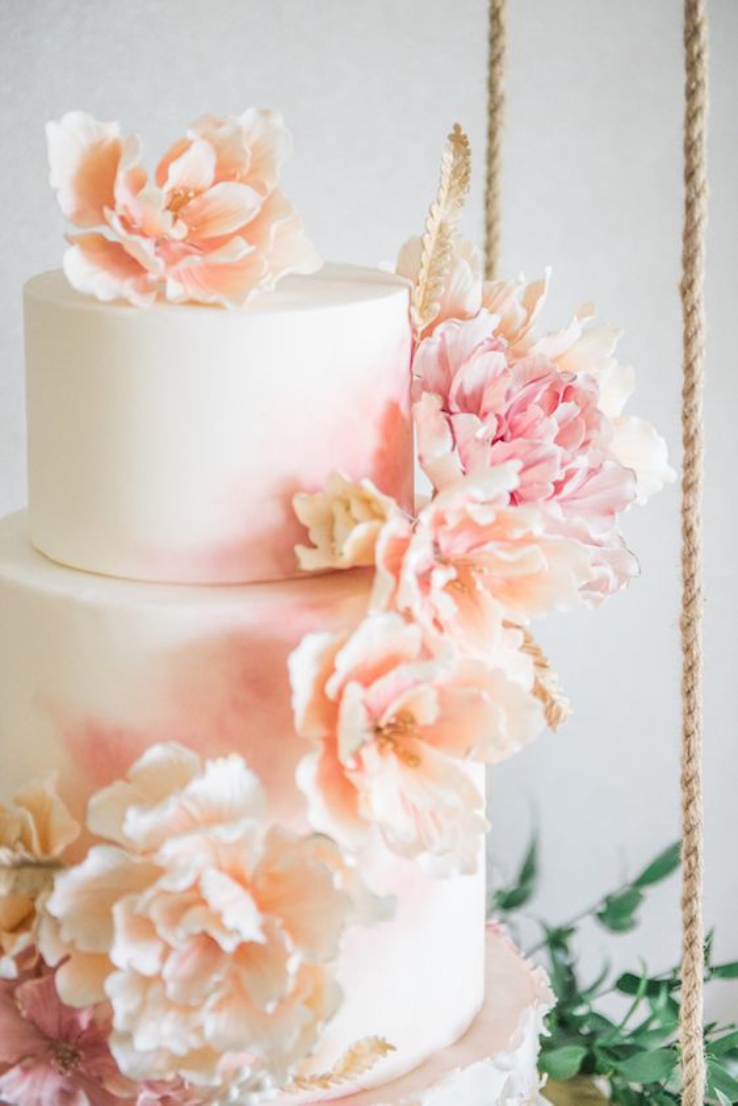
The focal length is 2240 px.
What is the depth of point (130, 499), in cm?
85.2
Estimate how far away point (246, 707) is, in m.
0.84
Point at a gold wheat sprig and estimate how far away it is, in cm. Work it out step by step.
Location: (441, 229)
Endpoints: (418, 331), (462, 132)
Span in pixels = sqrt((462 - 418)^2 + (331 - 132)^2) = 204 px
True span: about 8.3 cm
Depth = focal length * true span / span in pixels = 2240 * 8.3 / 204 = 91.1 cm
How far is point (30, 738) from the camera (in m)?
0.88
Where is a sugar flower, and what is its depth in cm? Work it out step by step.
Location: (202, 924)
Endpoints: (145, 755), (276, 1081)
Span in pixels = sqrt((276 - 145)^2 + (1081 - 755)^2) = 351 px
True span: about 12.5 cm
Depth = focal length * true span / span in pixels = 2240 * 12.5 / 351 = 79.8 cm
